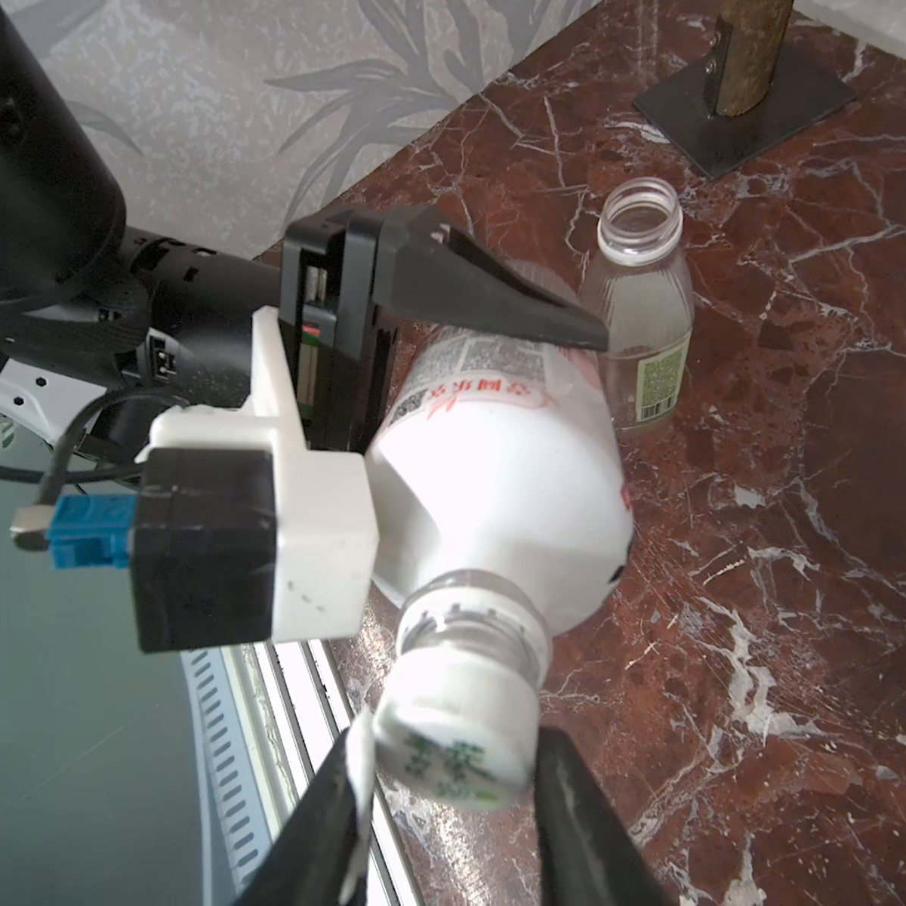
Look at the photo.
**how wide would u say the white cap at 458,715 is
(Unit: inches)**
~1.0 inches

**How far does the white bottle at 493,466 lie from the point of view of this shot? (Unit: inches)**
~4.5 inches

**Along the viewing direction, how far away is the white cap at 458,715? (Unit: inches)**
~3.2 inches

